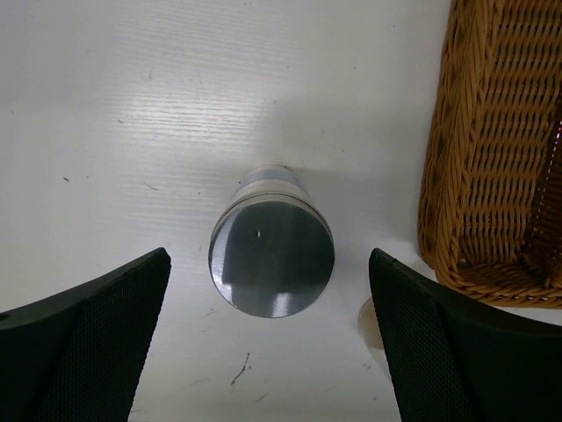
[request] Robot, how far are your fingertips from the wicker tray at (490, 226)?
[reply] Approx. 24.2 centimeters.
